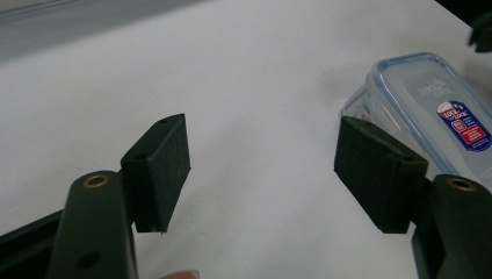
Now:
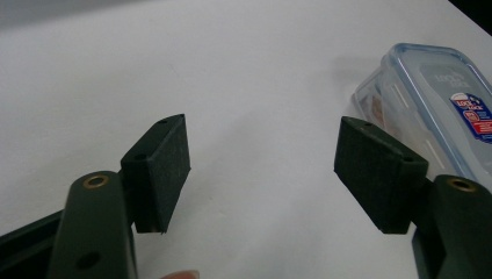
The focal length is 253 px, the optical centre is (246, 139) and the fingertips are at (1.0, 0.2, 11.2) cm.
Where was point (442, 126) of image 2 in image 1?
[433, 141]
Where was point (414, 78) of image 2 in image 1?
[401, 97]
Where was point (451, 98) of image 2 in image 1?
[438, 111]
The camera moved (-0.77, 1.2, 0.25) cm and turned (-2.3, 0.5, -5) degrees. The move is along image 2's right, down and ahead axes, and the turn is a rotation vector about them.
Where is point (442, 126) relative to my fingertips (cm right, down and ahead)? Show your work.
In image 1: (433, 141)
Lens distortion: small
Corrected for the turn = (433, 141) rotated by (2.3, -0.5, 5) degrees = (429, 147)
Shift in y = 147 - 126 = 21 px
Pixels from centre = 147 - 139 = 8 px
Depth = (focal length * move down - pixels from centre * move ahead) / shift = (253 * 1.2 - 8 * 0.25) / 21 = (303.6 - 2) / 21 = 301.6 / 21 = 14.4 cm
Right of the camera ~ 11.3 cm
Down from the camera ~ -0.8 cm
Offset = (right, down, depth) - fingertips = (11.3, -0.8, 14.4) - (1.0, 0.2, 11.2) = (10.3, -1.0, 3.2) cm
Between the fingers? no
